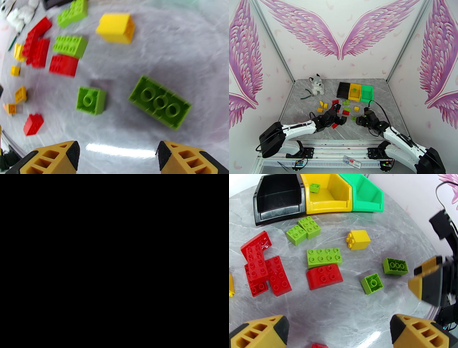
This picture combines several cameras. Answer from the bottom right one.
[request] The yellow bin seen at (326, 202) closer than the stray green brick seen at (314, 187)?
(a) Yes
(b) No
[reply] (a) Yes
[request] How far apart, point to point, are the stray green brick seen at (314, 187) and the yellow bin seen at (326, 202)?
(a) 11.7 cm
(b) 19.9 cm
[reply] (a) 11.7 cm
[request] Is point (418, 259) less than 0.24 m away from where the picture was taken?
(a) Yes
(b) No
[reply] (b) No
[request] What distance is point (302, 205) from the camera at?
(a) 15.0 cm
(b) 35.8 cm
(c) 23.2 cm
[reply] (c) 23.2 cm
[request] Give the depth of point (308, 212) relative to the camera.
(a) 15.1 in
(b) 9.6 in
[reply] (b) 9.6 in
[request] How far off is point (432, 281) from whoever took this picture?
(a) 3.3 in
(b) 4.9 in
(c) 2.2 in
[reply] (b) 4.9 in
